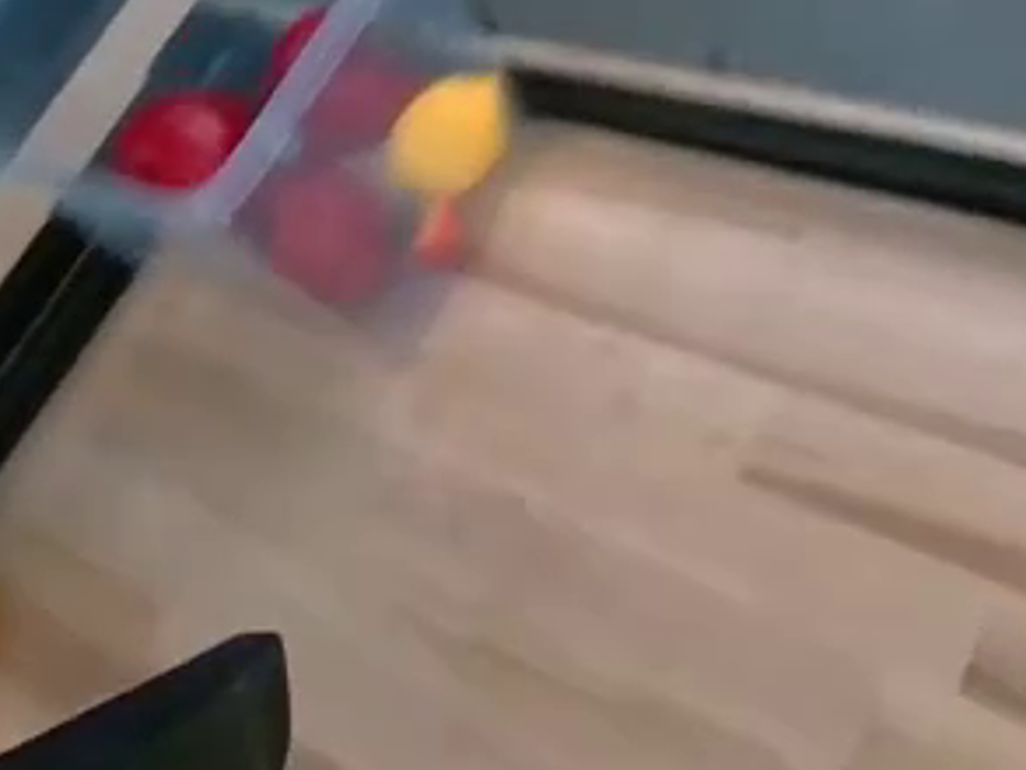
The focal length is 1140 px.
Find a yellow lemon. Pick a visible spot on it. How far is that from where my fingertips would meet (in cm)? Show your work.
Where the fingertips would meet: at (713, 678), depth ≈ 10.9 cm
Yellow lemon: at (453, 131), depth ≈ 52.1 cm
Ahead = object depth - fingertip depth = 52.1 - 10.9 = 41.2 cm
Right of the fingertips ≈ -7.9 cm
Down from the fingertips ≈ -18.1 cm
Distance = √(ahead² + right² + down²) = √(41.2² + (-7.9)² + (-18.1)²) = 45.7 cm
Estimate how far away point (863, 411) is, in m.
0.45
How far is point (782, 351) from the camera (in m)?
0.47
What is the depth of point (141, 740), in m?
0.08
